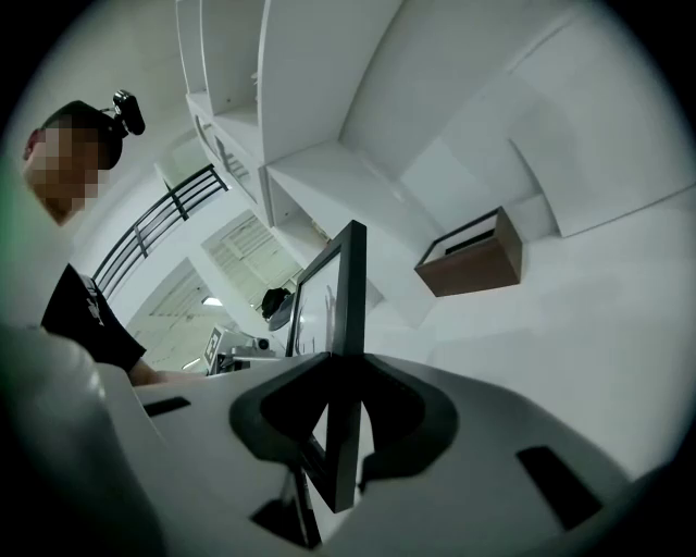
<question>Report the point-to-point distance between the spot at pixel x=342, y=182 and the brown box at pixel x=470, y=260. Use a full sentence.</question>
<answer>A string stretched from the spot at pixel x=342, y=182 to the brown box at pixel x=470, y=260 would measure 32.3 cm.</answer>
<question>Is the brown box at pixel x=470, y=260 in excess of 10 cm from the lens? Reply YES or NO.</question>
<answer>YES</answer>
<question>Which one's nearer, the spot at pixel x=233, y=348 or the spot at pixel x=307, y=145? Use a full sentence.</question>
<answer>Checking the spot at pixel x=233, y=348 against the spot at pixel x=307, y=145, the one with less depth is the spot at pixel x=233, y=348.</answer>
